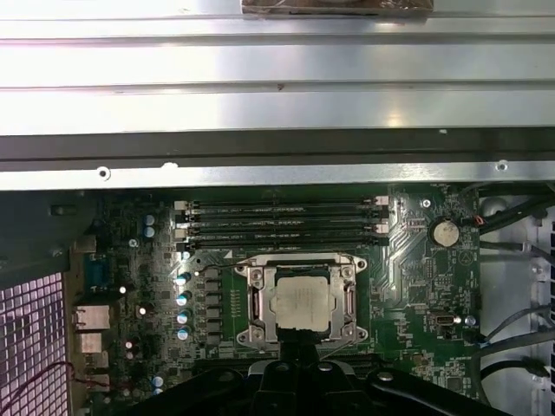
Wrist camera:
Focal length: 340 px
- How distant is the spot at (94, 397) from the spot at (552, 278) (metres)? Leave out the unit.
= 0.377
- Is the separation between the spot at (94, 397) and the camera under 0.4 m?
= Yes
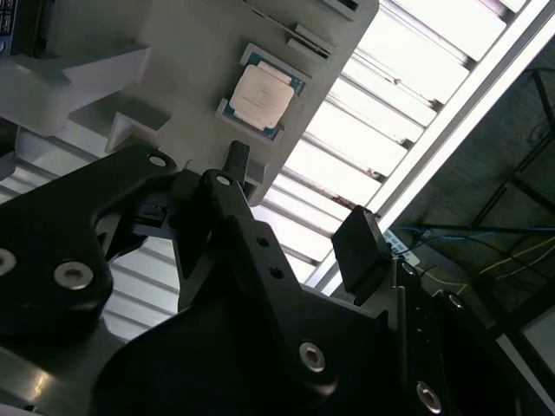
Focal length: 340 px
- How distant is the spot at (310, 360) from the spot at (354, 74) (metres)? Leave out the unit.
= 0.270
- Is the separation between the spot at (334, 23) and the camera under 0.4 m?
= Yes
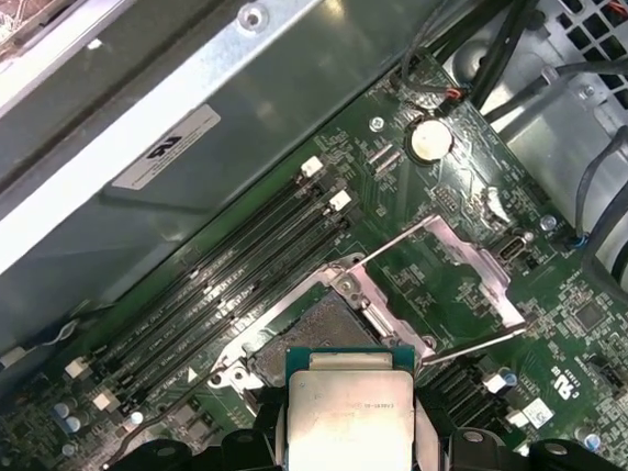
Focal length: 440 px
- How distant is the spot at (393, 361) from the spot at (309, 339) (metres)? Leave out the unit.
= 0.080
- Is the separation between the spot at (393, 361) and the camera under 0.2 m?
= Yes
